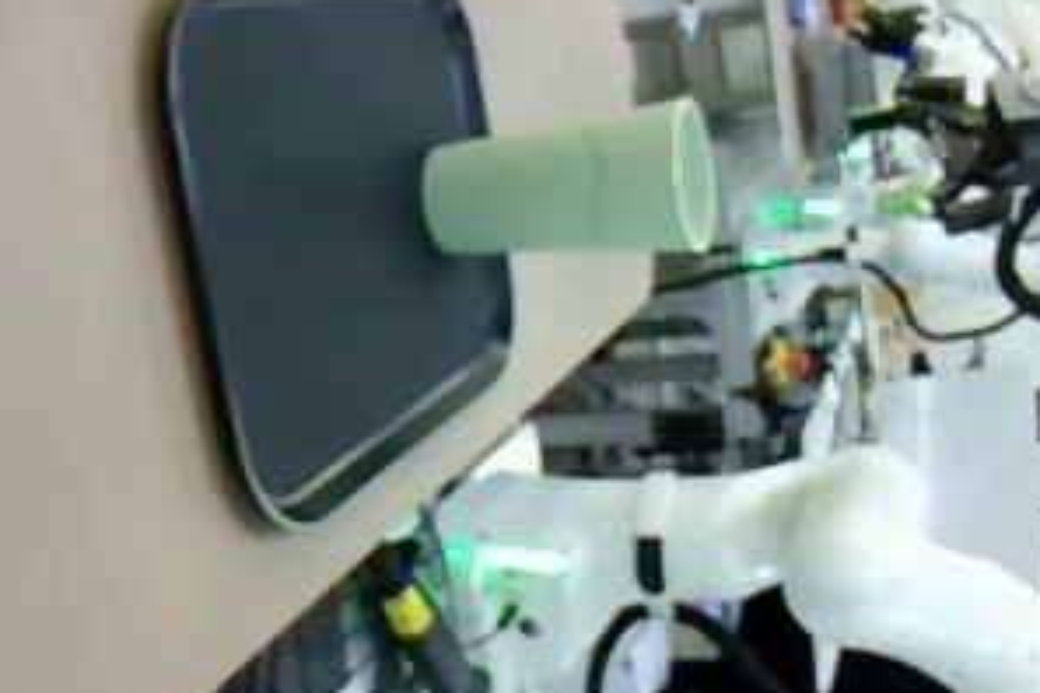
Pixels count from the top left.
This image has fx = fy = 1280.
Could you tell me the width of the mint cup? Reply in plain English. Measured across, the mint cup comes to 71 mm.
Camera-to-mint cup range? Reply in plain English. From the viewpoint of this photo, the mint cup is 699 mm away.
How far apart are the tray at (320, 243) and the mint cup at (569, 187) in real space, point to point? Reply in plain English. In the real scene, the tray and the mint cup are separated by 148 mm, point to point.
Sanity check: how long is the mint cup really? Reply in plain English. Lengthwise, the mint cup comes in at around 174 mm.
